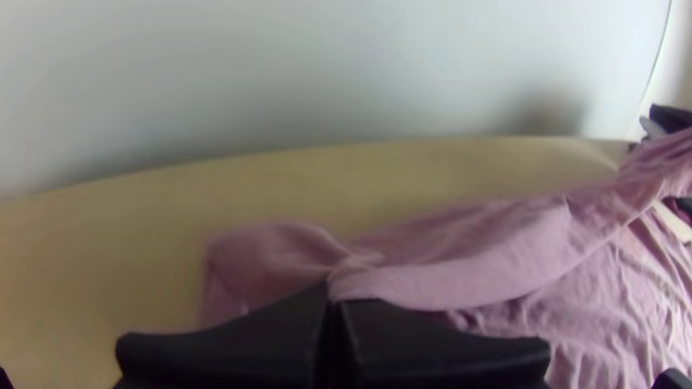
(1) closer one? the spot at (531, 112) / the spot at (372, 245)
Solution: the spot at (372, 245)
(2) closer one? the spot at (541, 74) / the spot at (176, 83)
Solution: the spot at (176, 83)
(3) closer one? the spot at (535, 46) / the spot at (393, 26)
Solution: the spot at (393, 26)
